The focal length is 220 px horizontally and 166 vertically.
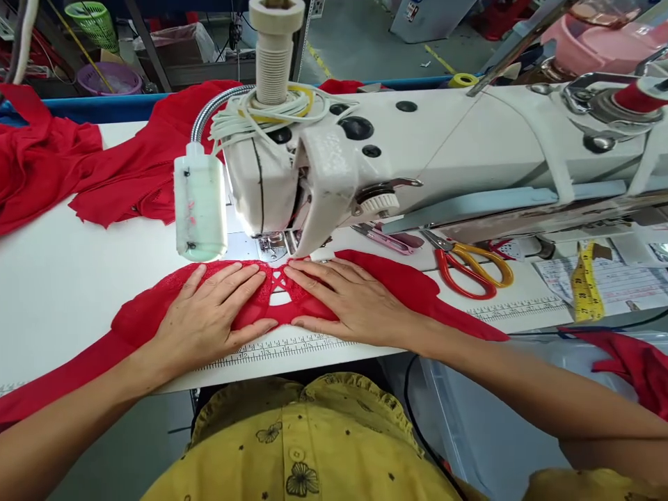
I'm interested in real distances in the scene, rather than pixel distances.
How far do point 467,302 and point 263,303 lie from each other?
274 millimetres

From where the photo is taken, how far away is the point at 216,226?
0.346ft

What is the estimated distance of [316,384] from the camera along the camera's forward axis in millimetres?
364

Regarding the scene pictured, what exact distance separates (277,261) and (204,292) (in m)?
0.107

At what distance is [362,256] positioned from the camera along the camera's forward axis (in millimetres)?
321

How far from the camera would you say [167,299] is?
217mm

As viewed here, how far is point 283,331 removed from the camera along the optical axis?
0.260 meters

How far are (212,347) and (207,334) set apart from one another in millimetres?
18

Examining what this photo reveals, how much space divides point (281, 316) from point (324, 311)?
2.09 inches

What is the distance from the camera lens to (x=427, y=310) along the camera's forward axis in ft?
1.080

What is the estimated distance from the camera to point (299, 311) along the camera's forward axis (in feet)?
0.895

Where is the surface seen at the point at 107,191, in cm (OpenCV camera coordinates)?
(-28.5, -10.2, 21.2)

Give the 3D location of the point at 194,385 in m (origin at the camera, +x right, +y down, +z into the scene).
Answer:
(-0.147, 0.195, 0.206)

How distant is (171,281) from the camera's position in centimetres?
22.3

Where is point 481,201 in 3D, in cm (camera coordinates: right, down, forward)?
(7.1, -3.3, 13.9)

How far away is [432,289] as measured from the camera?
1.087ft
